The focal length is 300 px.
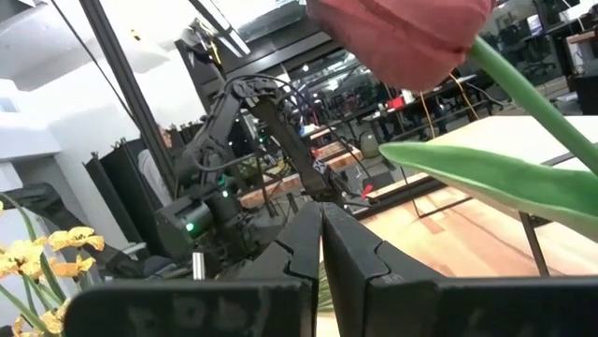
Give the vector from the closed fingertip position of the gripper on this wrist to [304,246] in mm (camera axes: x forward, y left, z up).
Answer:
(-37, 9, -1)

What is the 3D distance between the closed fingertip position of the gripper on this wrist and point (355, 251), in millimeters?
40

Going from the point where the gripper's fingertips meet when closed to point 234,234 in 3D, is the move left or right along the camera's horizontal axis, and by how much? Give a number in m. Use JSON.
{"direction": "left", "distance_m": 0.115}

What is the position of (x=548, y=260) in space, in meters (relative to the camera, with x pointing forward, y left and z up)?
(0.379, -0.319, -0.120)

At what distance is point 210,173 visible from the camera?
1.599 feet

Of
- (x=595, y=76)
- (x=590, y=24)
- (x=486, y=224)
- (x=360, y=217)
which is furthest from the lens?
(x=590, y=24)

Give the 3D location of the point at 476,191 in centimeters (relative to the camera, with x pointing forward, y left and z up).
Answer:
(9.4, -5.6, -0.8)

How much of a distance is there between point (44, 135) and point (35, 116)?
0.247m

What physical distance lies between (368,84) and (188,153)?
166.57 inches

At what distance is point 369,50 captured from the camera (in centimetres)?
7.5

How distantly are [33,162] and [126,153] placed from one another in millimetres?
1307

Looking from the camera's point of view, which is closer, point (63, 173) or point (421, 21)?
point (421, 21)

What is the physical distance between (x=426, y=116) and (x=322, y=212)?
13.173ft

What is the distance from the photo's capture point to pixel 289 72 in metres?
4.506

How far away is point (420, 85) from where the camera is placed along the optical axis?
0.078 metres

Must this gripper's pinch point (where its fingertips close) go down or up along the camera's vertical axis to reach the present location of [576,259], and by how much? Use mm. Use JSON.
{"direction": "down", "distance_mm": 96}

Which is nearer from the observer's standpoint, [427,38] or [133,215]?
[427,38]

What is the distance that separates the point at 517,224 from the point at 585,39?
362.6 centimetres

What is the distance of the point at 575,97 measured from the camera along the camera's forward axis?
3348 millimetres

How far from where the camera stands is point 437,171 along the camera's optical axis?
9.9 centimetres

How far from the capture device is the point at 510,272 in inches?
15.22

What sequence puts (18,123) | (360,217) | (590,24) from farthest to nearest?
(18,123) > (590,24) > (360,217)

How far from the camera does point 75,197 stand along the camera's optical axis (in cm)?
374.5

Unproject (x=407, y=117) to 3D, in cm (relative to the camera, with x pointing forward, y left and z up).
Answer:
(377.2, -137.8, 59.8)

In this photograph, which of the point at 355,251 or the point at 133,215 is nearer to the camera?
the point at 355,251

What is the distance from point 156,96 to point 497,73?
4042mm

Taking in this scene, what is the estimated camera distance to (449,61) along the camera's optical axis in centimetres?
7.2
